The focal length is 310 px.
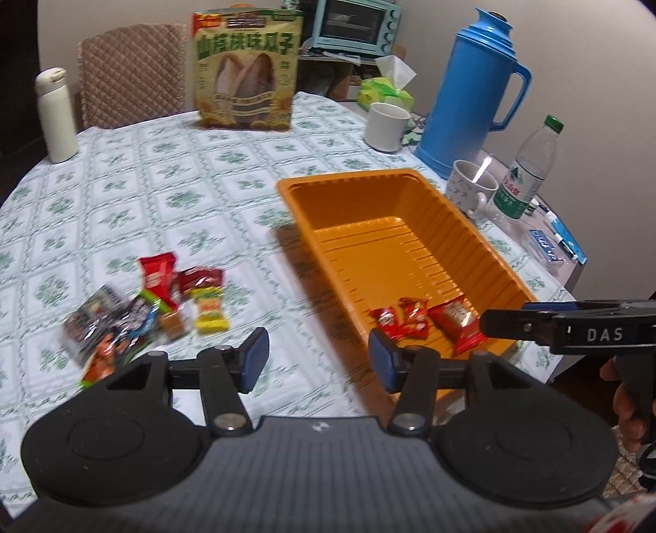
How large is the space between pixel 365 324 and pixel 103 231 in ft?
1.114

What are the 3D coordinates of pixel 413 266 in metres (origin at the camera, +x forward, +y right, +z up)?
(0.373, 0.117, -0.009)

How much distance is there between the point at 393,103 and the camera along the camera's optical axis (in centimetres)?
68.8

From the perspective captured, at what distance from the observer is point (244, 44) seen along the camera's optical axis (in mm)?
421

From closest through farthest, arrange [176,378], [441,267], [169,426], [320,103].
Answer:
[169,426] → [176,378] → [441,267] → [320,103]

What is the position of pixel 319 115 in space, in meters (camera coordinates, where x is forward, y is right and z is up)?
(0.667, -0.002, 0.339)

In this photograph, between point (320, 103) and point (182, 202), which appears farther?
point (320, 103)

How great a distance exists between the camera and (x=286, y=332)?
11.13 inches

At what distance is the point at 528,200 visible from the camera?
0.418m

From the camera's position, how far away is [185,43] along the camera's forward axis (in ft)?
2.878

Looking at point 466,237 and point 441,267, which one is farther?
point 441,267

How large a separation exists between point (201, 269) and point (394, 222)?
0.268 metres

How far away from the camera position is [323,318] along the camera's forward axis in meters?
0.302

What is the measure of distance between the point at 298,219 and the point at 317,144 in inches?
12.63

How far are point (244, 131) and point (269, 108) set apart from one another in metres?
0.069

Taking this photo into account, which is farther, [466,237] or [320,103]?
[320,103]

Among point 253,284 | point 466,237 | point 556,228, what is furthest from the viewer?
point 556,228

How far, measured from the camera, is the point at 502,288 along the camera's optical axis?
30.7 centimetres

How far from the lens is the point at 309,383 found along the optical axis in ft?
0.826

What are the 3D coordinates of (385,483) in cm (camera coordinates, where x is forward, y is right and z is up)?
(4.2, 1.2, -3.9)

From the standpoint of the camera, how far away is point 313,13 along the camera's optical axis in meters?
0.971

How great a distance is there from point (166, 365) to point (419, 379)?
77 millimetres

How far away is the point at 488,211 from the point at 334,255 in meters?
0.320
